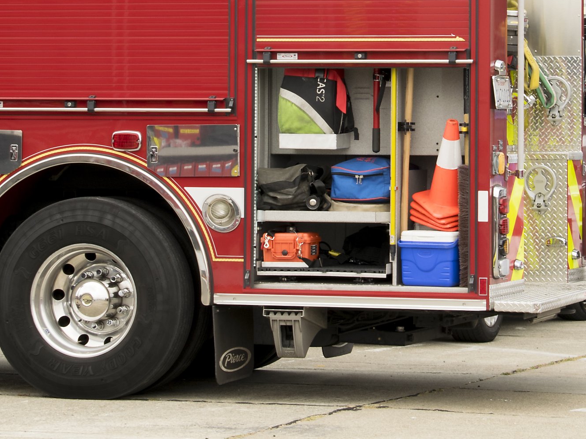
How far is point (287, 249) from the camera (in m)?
15.461
